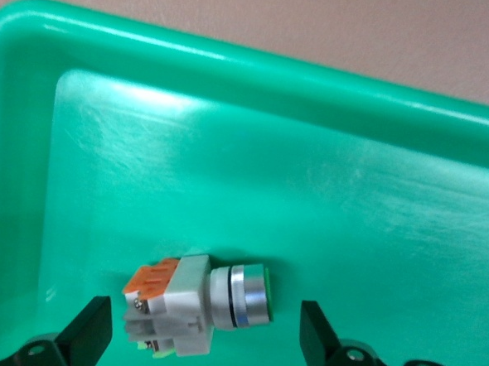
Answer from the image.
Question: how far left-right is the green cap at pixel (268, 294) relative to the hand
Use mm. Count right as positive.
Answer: +29

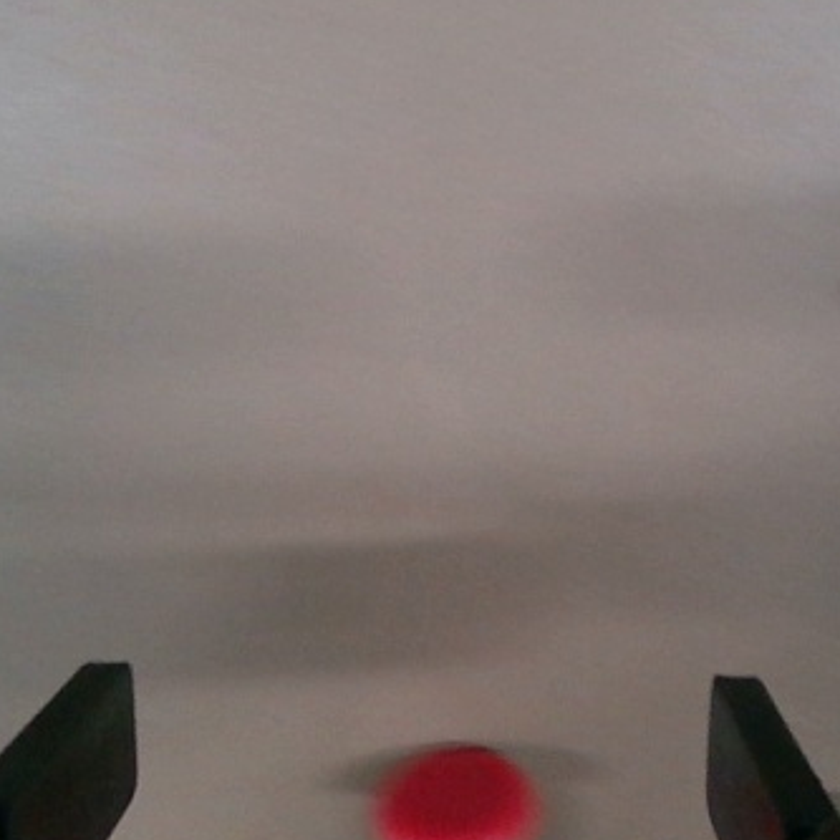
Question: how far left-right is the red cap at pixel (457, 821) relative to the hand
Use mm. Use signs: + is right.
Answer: +4

